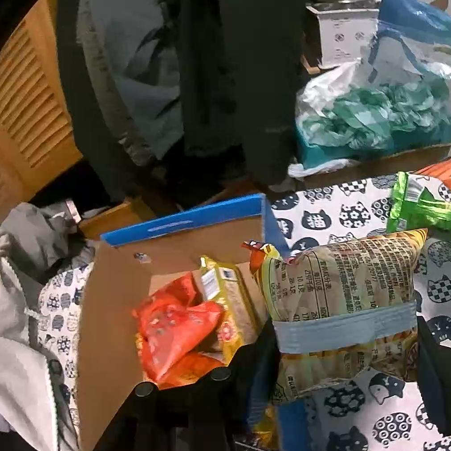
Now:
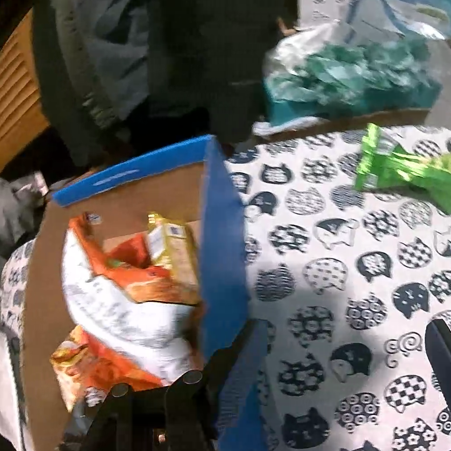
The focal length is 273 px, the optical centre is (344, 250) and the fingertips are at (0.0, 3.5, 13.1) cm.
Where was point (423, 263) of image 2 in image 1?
[449, 297]
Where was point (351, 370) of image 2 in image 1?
[387, 393]
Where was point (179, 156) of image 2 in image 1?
[232, 211]
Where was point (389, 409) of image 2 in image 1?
[420, 427]
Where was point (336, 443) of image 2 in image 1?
out of view
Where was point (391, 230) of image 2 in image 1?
[421, 269]
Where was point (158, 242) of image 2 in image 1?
[212, 284]
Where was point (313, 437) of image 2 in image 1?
out of view
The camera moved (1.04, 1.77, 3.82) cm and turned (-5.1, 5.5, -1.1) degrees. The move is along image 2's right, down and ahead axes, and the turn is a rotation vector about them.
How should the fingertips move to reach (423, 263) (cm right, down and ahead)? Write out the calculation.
In image 1: (449, 297)
Lens distortion: too large to triangulate
Estimated depth ≈ 29.3 cm
Right of the camera ≈ 8.7 cm
Down from the camera ≈ 1.4 cm
From the fingertips = (right, down, depth) - fingertips = (8.7, 1.4, 29.3) - (0.0, 3.5, 13.1) = (8.7, -2.1, 16.2) cm
Between the fingers? no
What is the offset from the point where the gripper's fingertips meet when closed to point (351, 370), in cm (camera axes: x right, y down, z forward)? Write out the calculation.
In image 1: (387, 393)
Lens distortion: too large to triangulate
Estimated depth ≈ 22.8 cm
Right of the camera ≈ 0.7 cm
Down from the camera ≈ 10.7 cm
From the fingertips = (right, down, depth) - fingertips = (0.7, 10.7, 22.8) - (0.0, 3.5, 13.1) = (0.7, 7.2, 9.7) cm
Between the fingers? no
